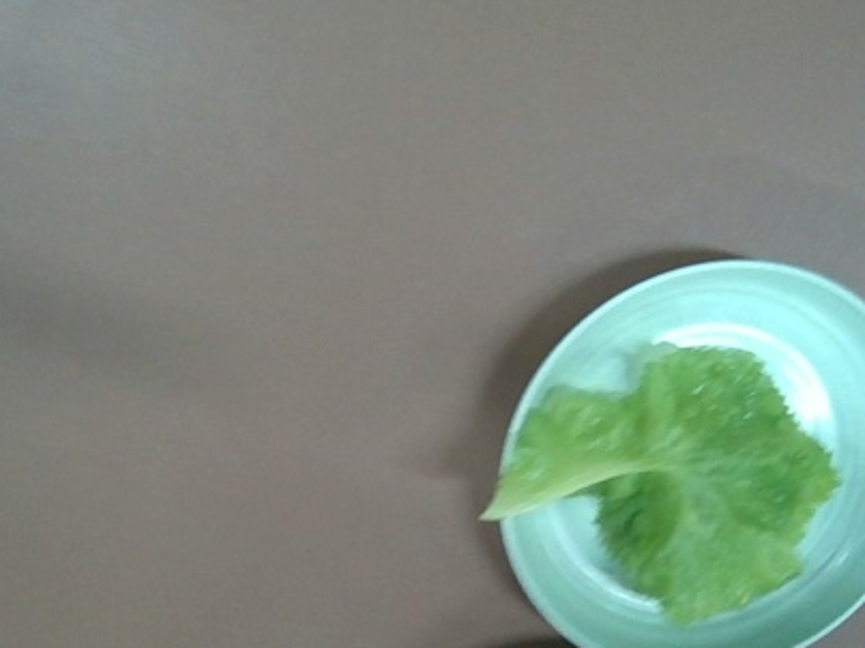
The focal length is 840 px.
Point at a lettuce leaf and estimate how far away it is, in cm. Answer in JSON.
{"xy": [700, 468], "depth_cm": 37.8}
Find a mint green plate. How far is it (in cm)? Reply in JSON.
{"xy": [842, 372], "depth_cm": 37.9}
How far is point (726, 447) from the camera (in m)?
0.380
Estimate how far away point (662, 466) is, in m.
0.374
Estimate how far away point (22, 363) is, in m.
0.368
